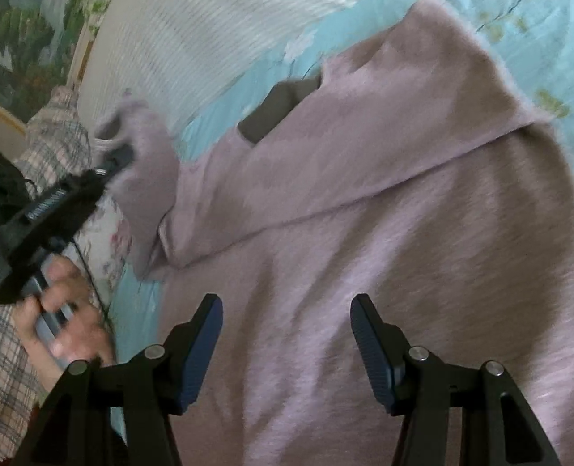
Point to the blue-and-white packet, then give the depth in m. I can't find the blue-and-white packet in this picture.
